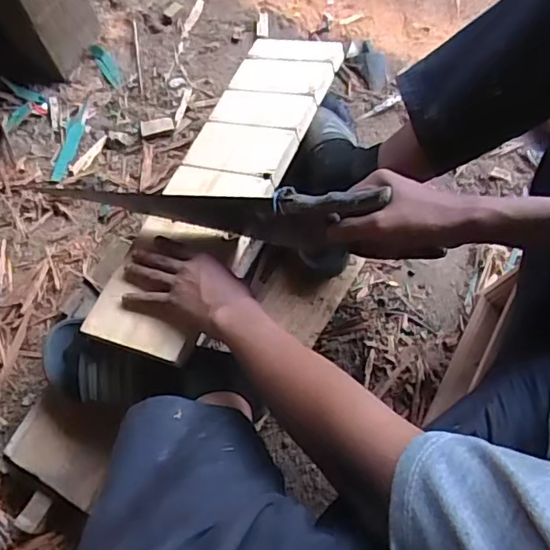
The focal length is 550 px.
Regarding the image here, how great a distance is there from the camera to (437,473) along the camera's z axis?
10.16 inches

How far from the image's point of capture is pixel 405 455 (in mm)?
281

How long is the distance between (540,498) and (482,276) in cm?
57.7

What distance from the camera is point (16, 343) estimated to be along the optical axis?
733 millimetres

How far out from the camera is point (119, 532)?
0.30 meters

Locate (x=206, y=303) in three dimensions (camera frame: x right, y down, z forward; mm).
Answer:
(-68, 28, 536)

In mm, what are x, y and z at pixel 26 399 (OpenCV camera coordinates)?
(-326, 163, 717)

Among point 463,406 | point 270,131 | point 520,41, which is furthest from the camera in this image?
point 270,131

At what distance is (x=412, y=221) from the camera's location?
44.2 cm

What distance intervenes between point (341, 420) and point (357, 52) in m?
0.69

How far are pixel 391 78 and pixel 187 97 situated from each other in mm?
325

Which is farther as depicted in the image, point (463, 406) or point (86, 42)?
point (86, 42)

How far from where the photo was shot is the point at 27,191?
81.1cm

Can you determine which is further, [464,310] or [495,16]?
[464,310]

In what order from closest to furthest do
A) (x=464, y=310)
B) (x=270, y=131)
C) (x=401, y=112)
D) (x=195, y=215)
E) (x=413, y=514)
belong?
1. (x=413, y=514)
2. (x=195, y=215)
3. (x=270, y=131)
4. (x=464, y=310)
5. (x=401, y=112)

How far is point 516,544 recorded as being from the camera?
21.1 cm

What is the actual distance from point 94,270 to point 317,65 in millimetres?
407

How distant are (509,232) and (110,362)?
1.414ft

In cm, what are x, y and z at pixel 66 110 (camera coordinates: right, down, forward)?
(-32.8, -25.8, 85.9)

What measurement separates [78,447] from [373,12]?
0.79 m

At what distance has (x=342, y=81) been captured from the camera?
33.37 inches

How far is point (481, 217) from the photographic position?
1.408 feet
